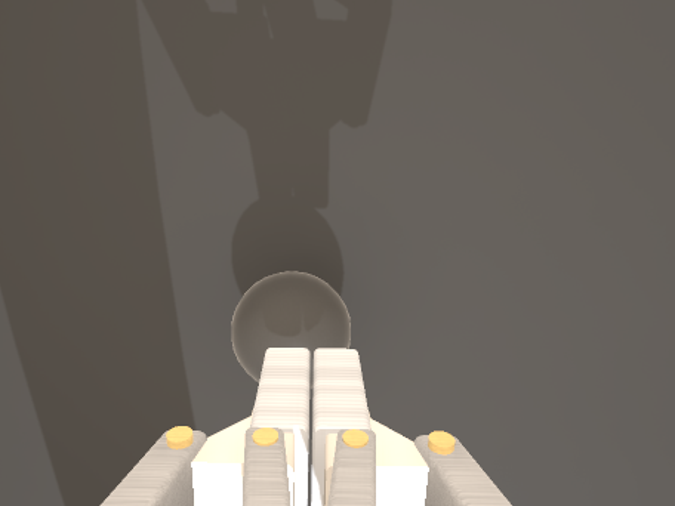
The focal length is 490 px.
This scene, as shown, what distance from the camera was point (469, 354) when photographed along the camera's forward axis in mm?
185

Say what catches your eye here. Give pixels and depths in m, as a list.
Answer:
- ball (287, 318): 0.145 m

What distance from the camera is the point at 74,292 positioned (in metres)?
0.183

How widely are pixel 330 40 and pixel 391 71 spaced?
0.071 ft

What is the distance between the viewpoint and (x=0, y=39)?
162 millimetres

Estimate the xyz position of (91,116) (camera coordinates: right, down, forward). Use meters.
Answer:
(-0.085, -0.047, 0.167)

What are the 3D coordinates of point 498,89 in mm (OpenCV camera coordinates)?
(51, -52, 163)

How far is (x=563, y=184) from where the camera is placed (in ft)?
0.556

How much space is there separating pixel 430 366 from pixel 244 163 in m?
0.101

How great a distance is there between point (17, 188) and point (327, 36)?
123 mm

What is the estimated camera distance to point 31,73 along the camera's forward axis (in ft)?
0.540

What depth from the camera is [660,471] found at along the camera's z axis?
0.195 meters

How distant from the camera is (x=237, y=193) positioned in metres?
0.173

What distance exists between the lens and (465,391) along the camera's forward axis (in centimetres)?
18.9
